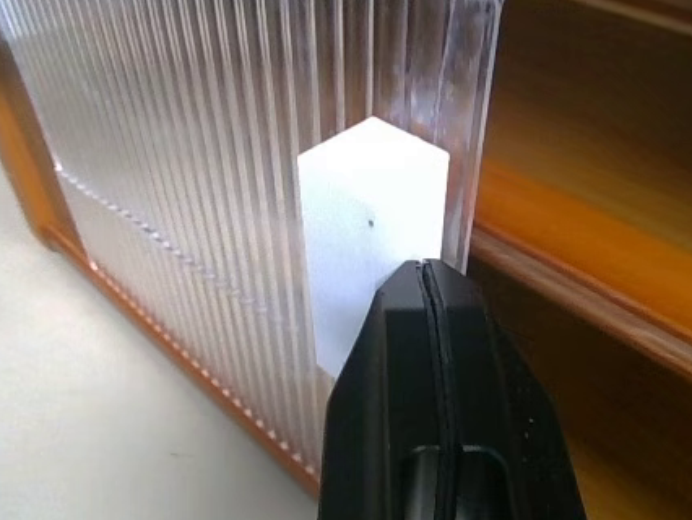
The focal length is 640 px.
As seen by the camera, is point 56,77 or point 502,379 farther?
point 56,77

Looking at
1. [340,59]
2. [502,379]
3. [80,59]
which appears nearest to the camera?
[502,379]

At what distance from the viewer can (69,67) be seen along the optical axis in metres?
0.21

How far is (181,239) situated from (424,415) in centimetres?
15.2

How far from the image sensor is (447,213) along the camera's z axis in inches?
4.26

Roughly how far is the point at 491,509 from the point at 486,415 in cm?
1.0

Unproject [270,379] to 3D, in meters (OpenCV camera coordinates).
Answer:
(-0.025, 0.039, 0.214)

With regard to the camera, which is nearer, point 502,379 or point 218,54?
point 502,379

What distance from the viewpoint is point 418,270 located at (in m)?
0.10

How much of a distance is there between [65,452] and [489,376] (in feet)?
0.83

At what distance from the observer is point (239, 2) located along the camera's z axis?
137 mm

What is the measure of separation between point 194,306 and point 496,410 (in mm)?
171

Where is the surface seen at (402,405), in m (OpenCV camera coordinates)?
(0.006, 0.017, 0.074)

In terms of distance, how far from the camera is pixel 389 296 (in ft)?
0.31

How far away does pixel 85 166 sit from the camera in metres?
0.24

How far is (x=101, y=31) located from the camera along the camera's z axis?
0.596 ft

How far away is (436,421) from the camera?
72mm

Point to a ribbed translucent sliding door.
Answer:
(250,69)
